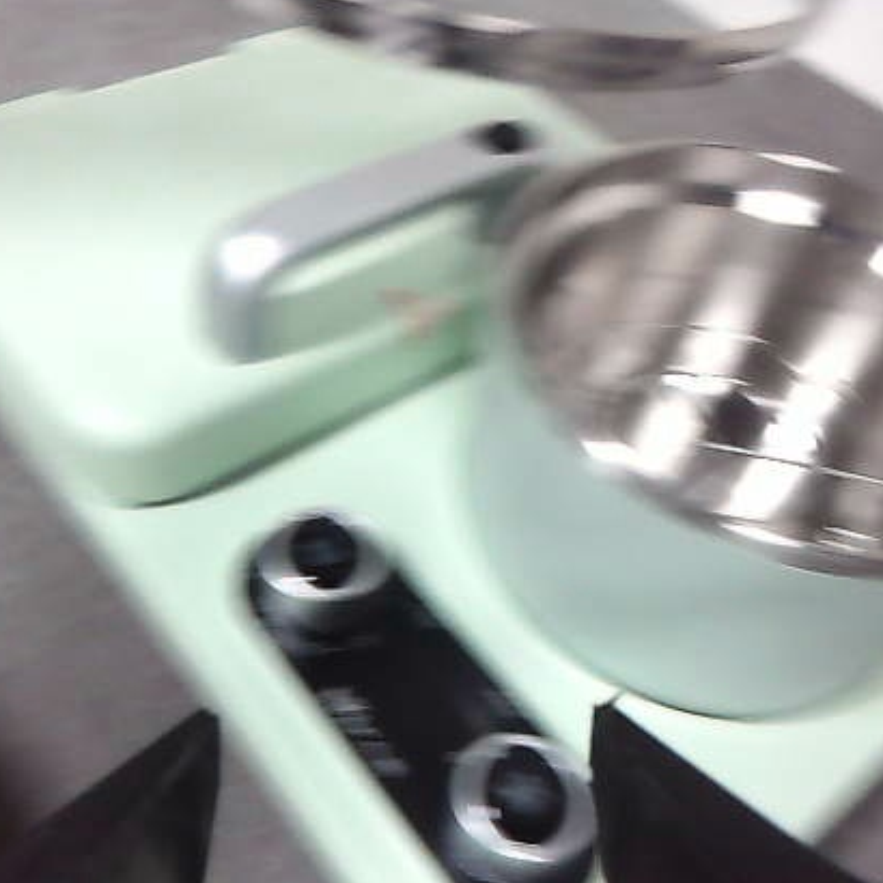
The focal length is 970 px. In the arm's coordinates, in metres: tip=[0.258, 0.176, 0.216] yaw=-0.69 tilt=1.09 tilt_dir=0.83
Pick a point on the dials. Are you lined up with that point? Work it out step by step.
Dials: pixel (421, 726)
Spot straight below the gripper: below the picture
Gap right in the picture ≈ 0.018 m
Gap up in the picture ≈ 0.072 m
Picture right, in the arm's axes = (cos(yaw), sin(yaw)) = (cos(-0.69), sin(-0.69)) = (0.771, -0.637)
Picture up, in the arm's axes = (-sin(yaw), cos(yaw)) = (0.637, 0.771)
Move = gap right · picture right + gap up · picture up = 0.018 · (0.771, -0.637) + 0.072 · (0.637, 0.771) = (0.060, 0.044) m
Target = tip + move = (0.258, 0.176) + (0.060, 0.044) = (0.318, 0.220) m
Length of the move = √(0.060² + 0.044²) = 0.074 m
Lined up (within 0.02 m)? 0.074 ≥ 0.02, so no
